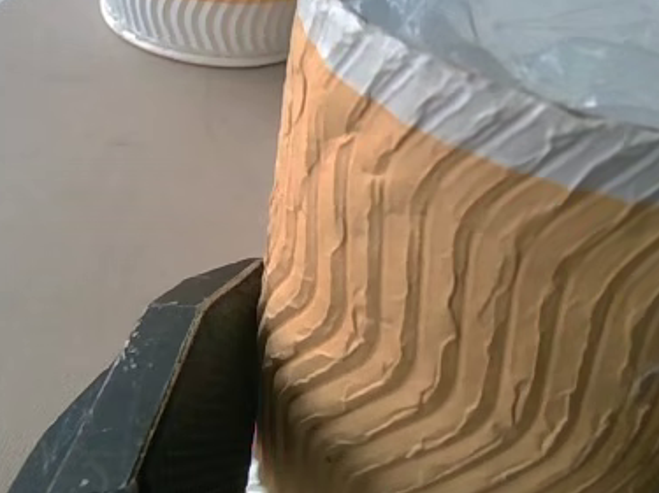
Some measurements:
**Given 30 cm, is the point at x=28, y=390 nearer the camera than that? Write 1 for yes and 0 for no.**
1

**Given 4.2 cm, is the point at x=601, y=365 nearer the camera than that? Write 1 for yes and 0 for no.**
0

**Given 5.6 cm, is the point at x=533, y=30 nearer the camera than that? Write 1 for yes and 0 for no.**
0

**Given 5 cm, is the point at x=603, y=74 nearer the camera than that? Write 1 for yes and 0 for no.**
0

